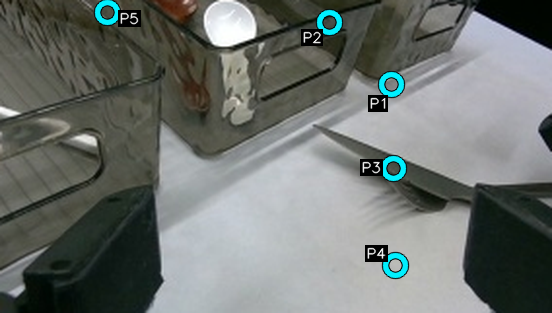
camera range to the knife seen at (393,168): 0.268 m
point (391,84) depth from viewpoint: 0.370 m
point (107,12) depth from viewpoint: 0.266 m
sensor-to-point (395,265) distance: 0.228 m
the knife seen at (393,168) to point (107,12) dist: 0.203 m
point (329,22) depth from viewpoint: 0.262 m
